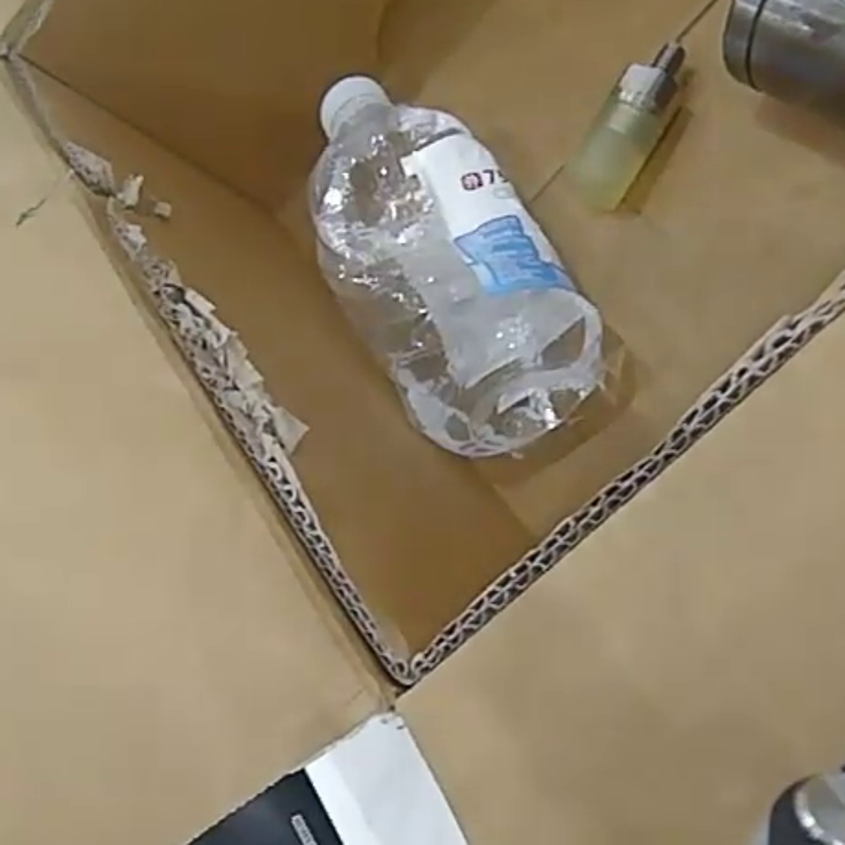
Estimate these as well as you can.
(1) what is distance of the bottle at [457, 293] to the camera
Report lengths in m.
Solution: The bottle at [457, 293] sits about 0.338 m away.
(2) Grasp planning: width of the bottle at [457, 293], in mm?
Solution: I'd estimate 81 mm.
